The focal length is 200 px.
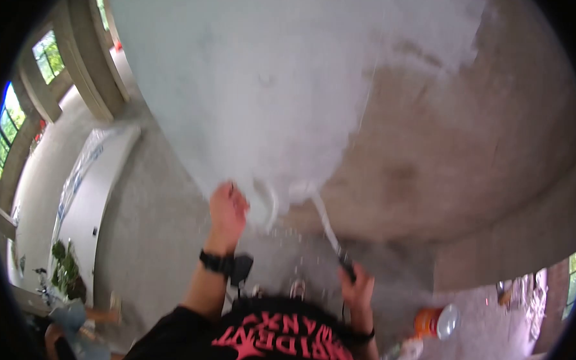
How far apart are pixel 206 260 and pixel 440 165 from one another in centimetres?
83.0

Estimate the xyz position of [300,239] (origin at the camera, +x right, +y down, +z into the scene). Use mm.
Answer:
(97, 457, 1479)

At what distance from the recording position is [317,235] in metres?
1.483

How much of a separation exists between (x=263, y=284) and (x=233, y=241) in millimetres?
1139

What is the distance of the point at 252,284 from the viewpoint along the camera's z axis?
1.293 m

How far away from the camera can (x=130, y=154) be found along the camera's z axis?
1865 millimetres

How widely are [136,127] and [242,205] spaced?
2482mm

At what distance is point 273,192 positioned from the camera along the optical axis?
51.3 cm

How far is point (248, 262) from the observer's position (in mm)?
342

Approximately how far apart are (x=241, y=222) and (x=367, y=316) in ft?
1.150

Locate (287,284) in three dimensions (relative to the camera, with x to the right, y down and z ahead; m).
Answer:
(-0.009, 0.752, 1.288)

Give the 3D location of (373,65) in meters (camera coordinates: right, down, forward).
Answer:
(0.181, -0.249, 0.347)

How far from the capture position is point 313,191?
37.2 cm

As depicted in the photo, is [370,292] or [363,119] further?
[363,119]

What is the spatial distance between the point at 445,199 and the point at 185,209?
1843mm

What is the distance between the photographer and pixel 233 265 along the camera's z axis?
341 mm

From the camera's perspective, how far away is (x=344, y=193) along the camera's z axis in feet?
2.839

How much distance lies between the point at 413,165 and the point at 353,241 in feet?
3.030

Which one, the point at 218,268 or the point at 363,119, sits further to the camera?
the point at 363,119

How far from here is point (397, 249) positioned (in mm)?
1395
